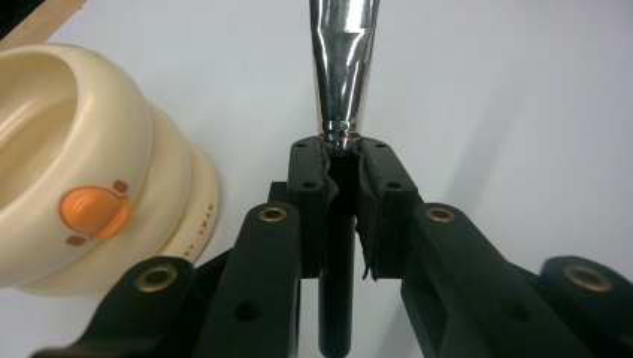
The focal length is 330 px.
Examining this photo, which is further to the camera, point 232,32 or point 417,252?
point 232,32

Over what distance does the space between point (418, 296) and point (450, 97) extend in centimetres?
16.2

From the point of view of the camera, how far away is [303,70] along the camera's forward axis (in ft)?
0.766

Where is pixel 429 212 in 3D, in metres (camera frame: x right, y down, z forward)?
(0.027, 0.008, 0.077)

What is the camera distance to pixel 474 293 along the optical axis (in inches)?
2.12

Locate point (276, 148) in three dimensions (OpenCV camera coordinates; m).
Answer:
(-0.026, -0.020, 0.210)

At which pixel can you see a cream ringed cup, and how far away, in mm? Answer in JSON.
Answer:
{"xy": [82, 172], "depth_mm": 106}

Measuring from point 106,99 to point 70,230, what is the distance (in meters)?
0.047

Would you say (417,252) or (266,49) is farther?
(266,49)

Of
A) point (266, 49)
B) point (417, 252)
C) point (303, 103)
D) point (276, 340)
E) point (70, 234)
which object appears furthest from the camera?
point (266, 49)

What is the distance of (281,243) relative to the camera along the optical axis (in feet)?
0.214

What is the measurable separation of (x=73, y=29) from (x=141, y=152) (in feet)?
0.902

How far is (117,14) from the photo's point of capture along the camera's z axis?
11.82 inches

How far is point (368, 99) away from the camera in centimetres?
21.4

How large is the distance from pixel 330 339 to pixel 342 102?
0.079 metres

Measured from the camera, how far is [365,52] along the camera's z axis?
0.276 ft

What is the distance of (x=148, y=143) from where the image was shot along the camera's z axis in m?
0.128

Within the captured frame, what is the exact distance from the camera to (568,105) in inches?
7.42
